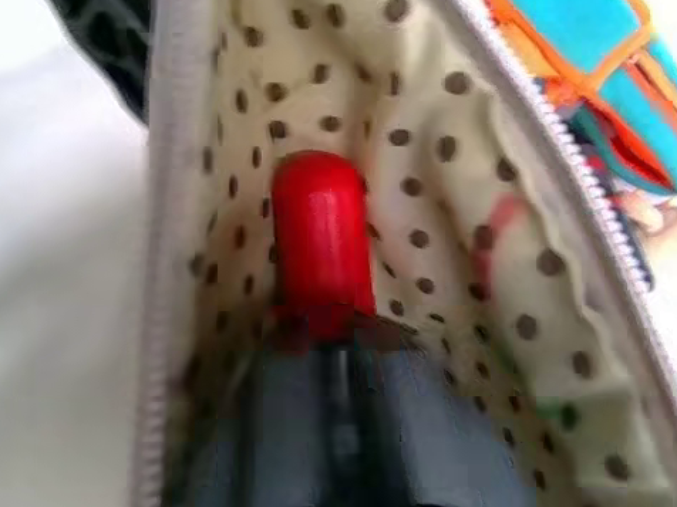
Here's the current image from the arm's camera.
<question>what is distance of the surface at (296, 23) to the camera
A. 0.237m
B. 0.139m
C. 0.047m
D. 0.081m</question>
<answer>D. 0.081m</answer>
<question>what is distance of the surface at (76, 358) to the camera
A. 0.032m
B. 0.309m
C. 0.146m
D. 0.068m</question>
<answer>C. 0.146m</answer>
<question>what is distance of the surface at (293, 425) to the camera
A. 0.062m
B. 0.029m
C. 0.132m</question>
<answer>A. 0.062m</answer>
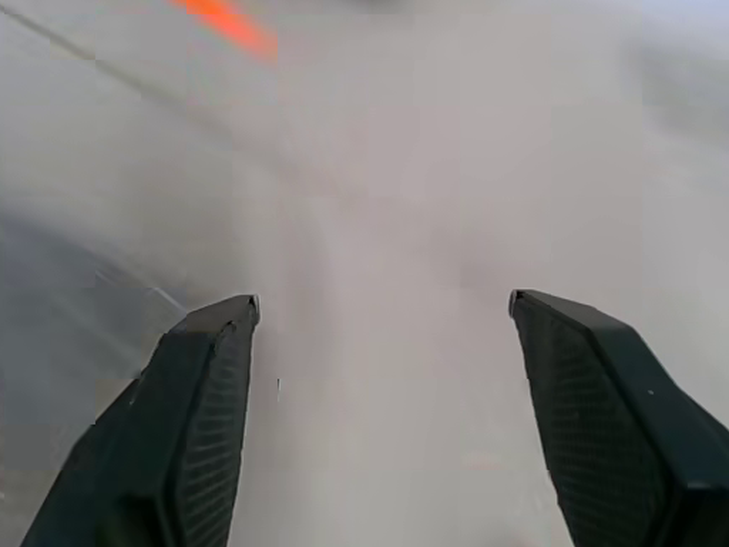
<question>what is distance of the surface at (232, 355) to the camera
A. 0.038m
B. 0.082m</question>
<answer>B. 0.082m</answer>
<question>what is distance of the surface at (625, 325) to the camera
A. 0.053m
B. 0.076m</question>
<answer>B. 0.076m</answer>
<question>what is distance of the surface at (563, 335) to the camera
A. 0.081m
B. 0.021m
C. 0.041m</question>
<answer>A. 0.081m</answer>
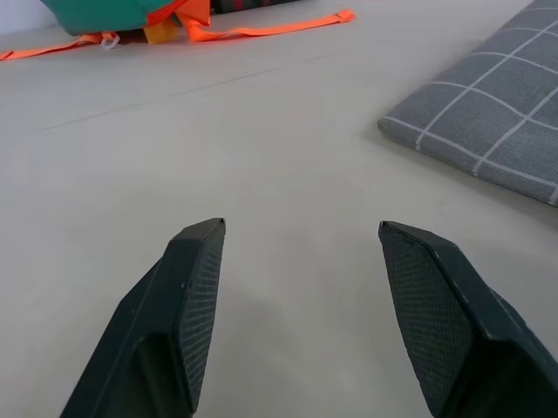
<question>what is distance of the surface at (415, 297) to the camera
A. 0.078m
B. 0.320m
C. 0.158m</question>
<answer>A. 0.078m</answer>
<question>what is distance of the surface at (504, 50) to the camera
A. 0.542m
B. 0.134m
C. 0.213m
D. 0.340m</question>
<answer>C. 0.213m</answer>
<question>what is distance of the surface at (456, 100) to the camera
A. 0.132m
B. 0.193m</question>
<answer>B. 0.193m</answer>
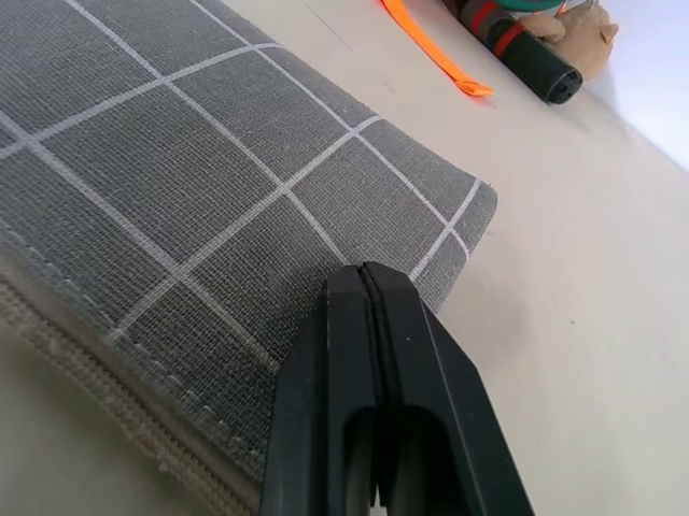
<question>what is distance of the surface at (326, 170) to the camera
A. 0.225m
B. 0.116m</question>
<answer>B. 0.116m</answer>
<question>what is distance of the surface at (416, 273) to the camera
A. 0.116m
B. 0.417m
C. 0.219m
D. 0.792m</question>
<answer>A. 0.116m</answer>
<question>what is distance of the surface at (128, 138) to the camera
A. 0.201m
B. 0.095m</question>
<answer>B. 0.095m</answer>
